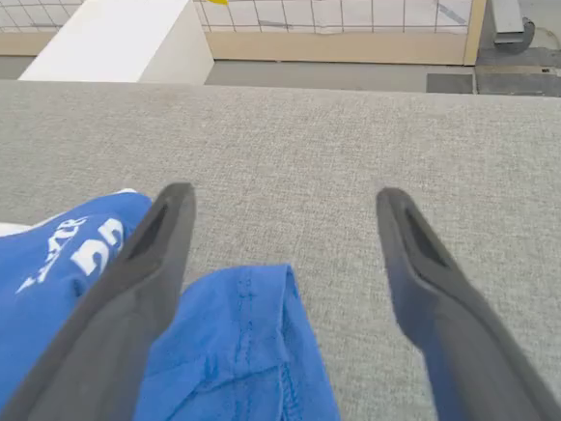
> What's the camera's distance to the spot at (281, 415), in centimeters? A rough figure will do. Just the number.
16
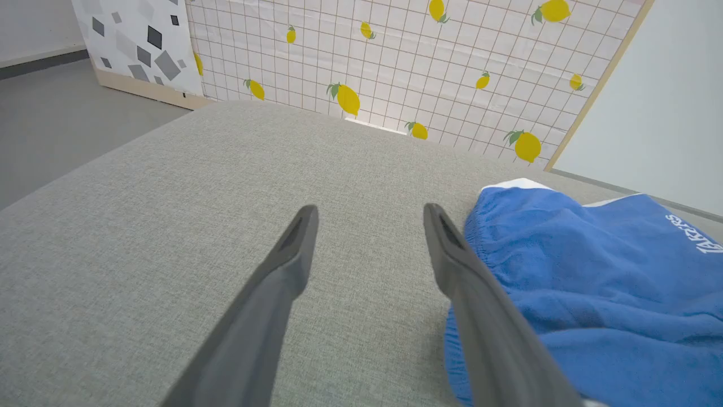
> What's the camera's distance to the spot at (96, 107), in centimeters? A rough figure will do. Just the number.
108
